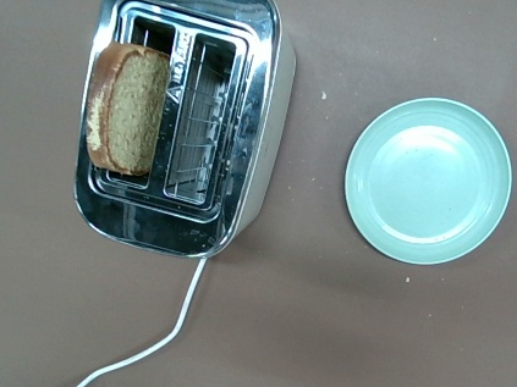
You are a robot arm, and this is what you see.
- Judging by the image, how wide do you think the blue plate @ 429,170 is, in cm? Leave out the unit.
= 19.9
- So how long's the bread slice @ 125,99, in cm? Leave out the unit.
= 10.0
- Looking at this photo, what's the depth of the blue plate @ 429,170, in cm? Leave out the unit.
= 57.8
